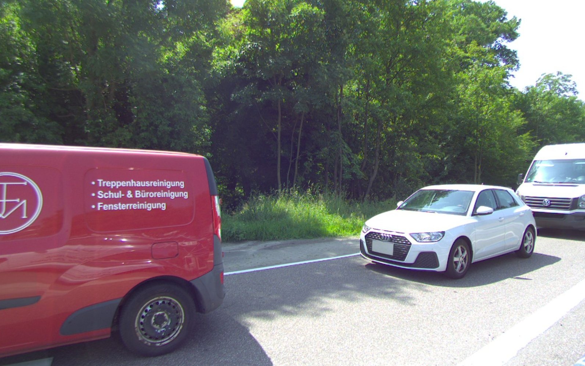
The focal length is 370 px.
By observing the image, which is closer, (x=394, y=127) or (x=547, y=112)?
(x=394, y=127)

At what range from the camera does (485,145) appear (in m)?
30.7

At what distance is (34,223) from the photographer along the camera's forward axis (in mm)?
2753

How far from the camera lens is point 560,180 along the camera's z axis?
33.3ft

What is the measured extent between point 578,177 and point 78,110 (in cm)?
1489

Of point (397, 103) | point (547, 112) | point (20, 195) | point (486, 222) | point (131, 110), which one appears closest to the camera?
point (20, 195)

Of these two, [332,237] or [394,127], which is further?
[394,127]

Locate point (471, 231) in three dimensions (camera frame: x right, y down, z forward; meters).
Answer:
(2.82, 0.74, 5.74)

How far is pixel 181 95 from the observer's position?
12.0 meters

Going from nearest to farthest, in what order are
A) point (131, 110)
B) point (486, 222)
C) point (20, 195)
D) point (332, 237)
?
point (20, 195)
point (486, 222)
point (332, 237)
point (131, 110)

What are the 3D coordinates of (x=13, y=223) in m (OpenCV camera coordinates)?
(-2.05, 0.29, 2.71)

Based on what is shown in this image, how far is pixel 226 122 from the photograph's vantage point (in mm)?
19607

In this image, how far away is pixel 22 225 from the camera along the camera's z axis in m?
2.72

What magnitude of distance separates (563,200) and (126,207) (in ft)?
34.8

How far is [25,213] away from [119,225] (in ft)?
2.12

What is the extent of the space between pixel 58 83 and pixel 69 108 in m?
0.79

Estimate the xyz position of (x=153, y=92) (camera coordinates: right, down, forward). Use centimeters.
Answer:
(-441, -277, 1165)

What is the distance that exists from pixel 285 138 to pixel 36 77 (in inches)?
443

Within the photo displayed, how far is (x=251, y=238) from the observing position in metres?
9.25

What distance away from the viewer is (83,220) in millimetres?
2908

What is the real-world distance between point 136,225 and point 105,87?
964 centimetres

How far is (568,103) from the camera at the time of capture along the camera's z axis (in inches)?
1950

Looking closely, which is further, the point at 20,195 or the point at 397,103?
the point at 397,103
